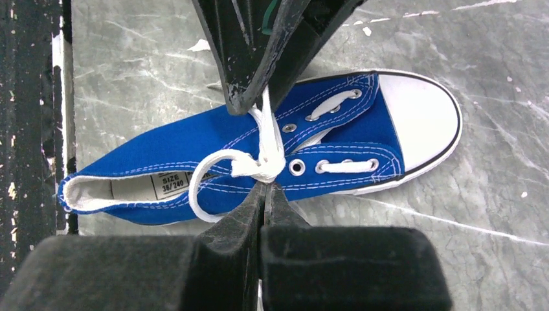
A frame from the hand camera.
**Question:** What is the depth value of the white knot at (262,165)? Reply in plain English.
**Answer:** That's 0.145 meters.

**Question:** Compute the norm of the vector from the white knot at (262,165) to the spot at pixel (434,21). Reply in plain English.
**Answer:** Best guess: 0.206 meters.

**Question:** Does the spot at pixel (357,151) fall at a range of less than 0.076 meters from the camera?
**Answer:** no

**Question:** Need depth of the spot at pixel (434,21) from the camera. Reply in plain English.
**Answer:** I'd estimate 0.237 meters.

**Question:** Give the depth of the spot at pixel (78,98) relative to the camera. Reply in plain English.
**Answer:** 0.236 meters from the camera.

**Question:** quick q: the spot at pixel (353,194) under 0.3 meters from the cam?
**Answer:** yes

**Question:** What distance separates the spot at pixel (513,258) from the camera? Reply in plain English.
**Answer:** It's roughly 0.206 meters from the lens.

